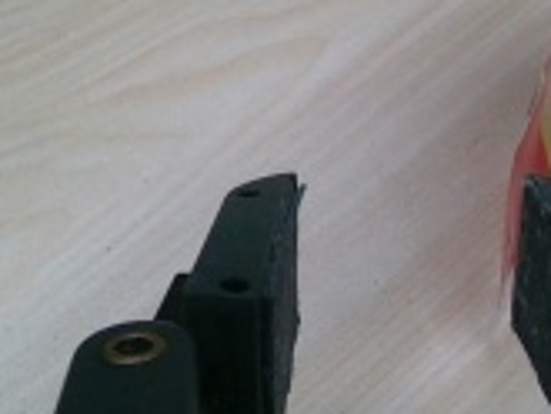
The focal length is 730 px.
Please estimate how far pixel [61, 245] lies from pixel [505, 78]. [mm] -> 140 millimeters
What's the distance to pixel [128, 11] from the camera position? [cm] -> 23 centimeters
